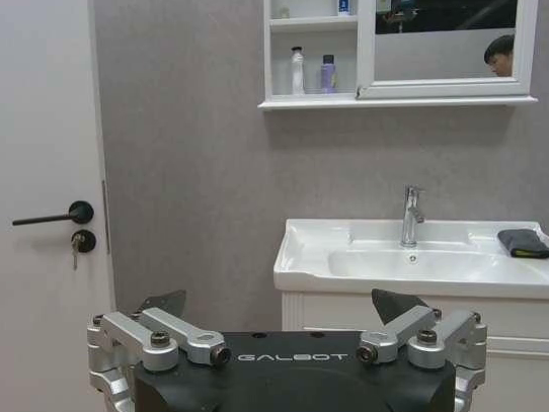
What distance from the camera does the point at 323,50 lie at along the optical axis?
1282 millimetres

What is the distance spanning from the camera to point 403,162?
1317 mm

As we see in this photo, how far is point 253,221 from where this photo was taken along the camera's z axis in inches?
55.05

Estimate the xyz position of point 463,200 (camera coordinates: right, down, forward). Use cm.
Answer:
(61.7, -1.6, 132.2)

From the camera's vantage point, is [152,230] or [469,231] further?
[152,230]

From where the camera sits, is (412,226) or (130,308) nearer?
(412,226)

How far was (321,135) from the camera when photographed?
1.326 meters

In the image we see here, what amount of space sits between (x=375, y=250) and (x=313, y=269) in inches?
13.03

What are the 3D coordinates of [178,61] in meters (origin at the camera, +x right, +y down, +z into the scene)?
(-0.323, -0.489, 1.329)

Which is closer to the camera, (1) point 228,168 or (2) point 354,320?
(2) point 354,320

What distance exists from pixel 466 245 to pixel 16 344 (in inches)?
50.53

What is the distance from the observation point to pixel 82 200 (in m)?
0.842

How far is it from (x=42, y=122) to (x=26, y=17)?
209 millimetres

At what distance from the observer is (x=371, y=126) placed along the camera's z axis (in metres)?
1.306

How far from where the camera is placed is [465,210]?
52.20 inches

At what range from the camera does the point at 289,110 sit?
1.322m

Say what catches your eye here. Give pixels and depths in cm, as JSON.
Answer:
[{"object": "dark folded towel", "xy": [526, 244], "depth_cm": 115.5}, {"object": "white bottle", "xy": [297, 70], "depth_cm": 123.2}, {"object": "small purple bottle", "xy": [328, 73], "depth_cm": 122.5}]

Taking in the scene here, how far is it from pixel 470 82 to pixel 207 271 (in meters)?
1.044
